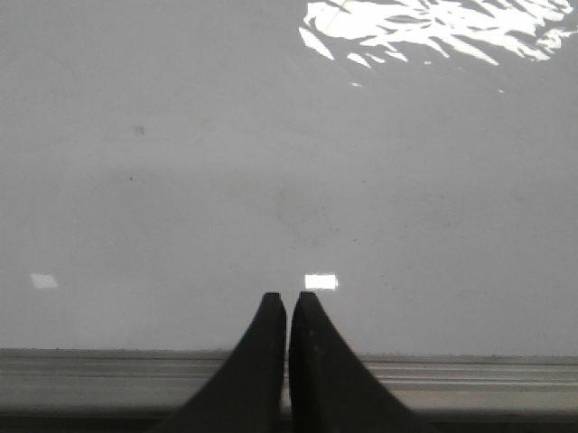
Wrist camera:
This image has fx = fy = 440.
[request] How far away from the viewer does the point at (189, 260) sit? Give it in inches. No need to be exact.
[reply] 6 in
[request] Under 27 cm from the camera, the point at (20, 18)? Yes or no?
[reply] yes
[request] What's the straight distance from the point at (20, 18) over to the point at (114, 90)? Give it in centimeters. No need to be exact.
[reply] 4 cm
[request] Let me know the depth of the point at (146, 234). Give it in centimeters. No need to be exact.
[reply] 16 cm
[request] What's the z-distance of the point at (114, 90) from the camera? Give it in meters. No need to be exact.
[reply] 0.17 m
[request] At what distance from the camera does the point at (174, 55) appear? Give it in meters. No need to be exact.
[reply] 0.17 m
